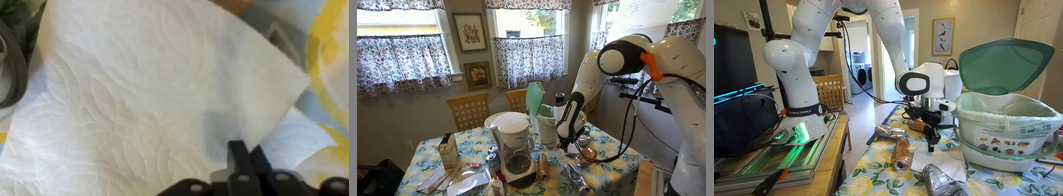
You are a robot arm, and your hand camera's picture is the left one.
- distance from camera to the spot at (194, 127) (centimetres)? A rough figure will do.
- Roughly 17 centimetres.
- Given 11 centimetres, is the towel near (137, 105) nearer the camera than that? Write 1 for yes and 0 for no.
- 0
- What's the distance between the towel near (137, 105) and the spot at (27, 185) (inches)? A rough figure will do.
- Roughly 3 inches.
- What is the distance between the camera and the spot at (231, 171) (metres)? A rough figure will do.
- Roughly 0.14 metres.
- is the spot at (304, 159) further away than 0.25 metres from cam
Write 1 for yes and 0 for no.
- 0
